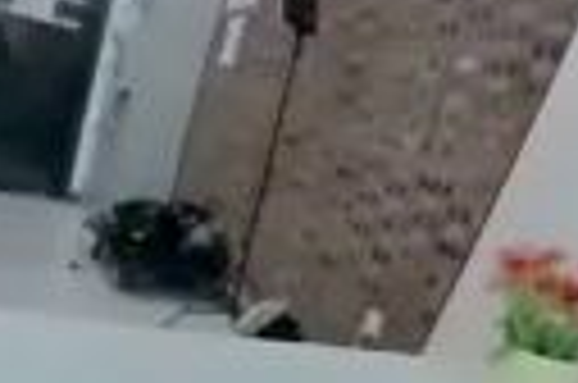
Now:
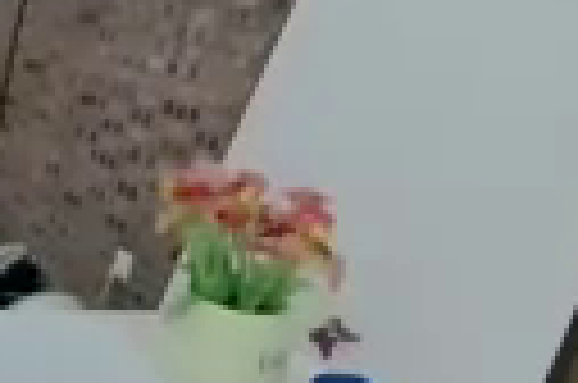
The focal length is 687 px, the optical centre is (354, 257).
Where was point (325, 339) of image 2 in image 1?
out of view
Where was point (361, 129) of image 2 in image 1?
out of view
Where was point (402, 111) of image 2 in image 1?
out of view
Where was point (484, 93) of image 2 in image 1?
out of view
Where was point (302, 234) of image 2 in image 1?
out of view
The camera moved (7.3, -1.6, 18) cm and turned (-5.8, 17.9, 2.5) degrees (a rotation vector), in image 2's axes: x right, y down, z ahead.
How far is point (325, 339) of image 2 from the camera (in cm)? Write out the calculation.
Match in image 1: out of view, so can't triangulate
Estimated depth: about 59.8 cm
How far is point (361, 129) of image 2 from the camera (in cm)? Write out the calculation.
Match in image 1: out of view, so can't triangulate
Estimated depth: about 136.5 cm
